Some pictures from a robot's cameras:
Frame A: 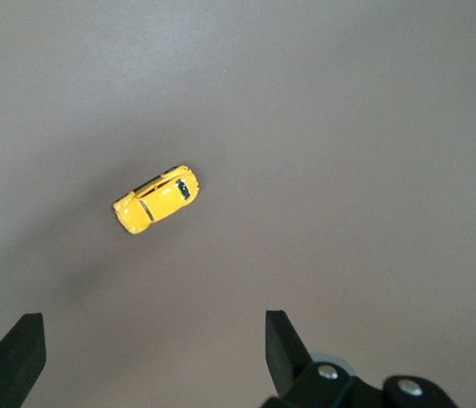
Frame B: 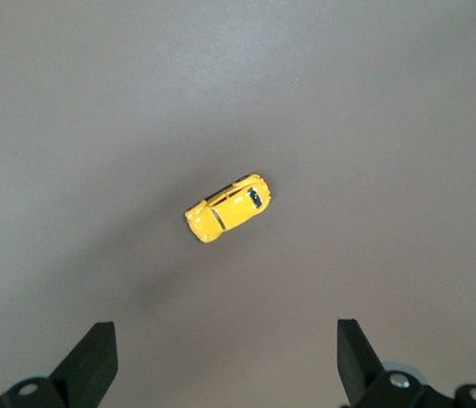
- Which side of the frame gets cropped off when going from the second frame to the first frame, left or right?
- Left.
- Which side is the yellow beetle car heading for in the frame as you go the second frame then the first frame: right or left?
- Left.
